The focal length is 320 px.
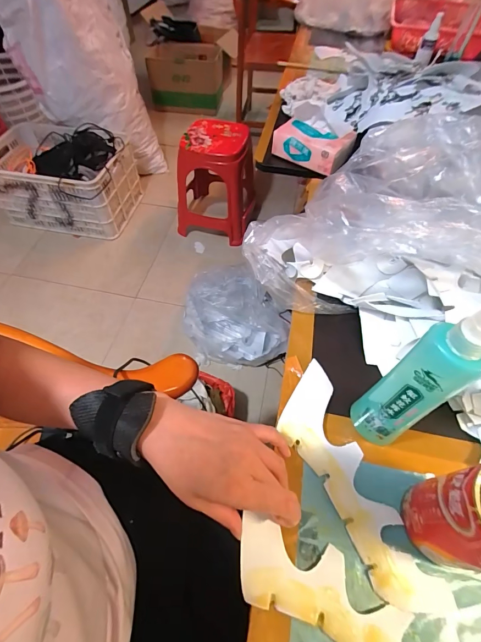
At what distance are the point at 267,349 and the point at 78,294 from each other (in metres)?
0.85

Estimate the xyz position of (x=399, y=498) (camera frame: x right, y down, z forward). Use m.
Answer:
(0.153, 0.169, 0.330)

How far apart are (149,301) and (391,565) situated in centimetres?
127.1

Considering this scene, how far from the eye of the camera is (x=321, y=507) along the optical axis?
1.073ft

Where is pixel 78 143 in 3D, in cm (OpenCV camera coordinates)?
(-69.2, -75.9, 131.5)

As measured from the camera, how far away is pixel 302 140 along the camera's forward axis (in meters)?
0.58

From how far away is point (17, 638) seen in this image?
0.613 ft

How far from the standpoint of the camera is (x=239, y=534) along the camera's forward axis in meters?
0.30

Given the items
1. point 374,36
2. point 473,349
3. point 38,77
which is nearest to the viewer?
point 473,349

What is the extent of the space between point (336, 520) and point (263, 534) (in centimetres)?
7.0

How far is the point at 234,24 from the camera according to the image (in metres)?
1.80

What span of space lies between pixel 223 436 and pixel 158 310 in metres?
1.17

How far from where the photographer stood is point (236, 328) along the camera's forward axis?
1.20m

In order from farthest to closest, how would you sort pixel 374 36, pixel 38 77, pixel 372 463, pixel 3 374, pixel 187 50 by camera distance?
pixel 187 50, pixel 38 77, pixel 374 36, pixel 372 463, pixel 3 374

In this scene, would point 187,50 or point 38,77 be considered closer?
point 38,77

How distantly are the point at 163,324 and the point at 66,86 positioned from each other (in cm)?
101.8

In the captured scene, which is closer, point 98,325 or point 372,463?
point 372,463

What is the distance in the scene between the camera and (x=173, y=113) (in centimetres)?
209.6

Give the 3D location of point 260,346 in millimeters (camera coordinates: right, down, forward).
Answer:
(71, 90, 1212)

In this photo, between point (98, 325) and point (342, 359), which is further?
point (98, 325)

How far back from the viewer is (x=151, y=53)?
1755mm

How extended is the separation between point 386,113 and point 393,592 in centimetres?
69.0

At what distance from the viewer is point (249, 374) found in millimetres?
1263
